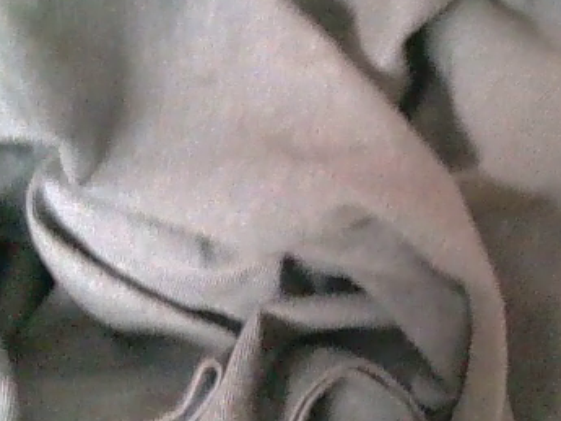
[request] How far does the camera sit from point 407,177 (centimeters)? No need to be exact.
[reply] 12cm.
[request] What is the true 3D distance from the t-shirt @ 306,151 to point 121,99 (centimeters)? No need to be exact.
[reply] 4cm.
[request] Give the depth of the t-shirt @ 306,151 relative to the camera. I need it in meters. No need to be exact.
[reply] 0.13m.
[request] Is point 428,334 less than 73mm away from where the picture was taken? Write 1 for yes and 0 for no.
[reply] 0
